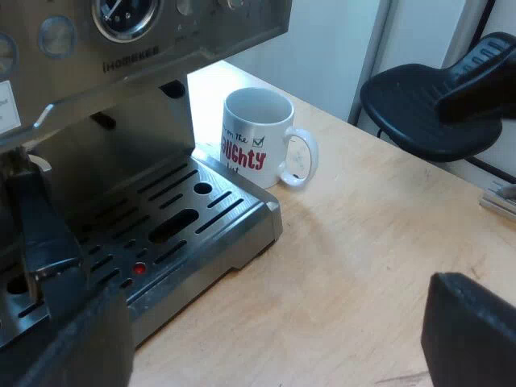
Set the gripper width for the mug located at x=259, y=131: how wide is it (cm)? ~10.5 centimetres
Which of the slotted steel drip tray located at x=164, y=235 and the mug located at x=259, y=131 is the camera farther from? The mug
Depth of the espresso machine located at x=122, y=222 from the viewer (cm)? ~44.2 centimetres
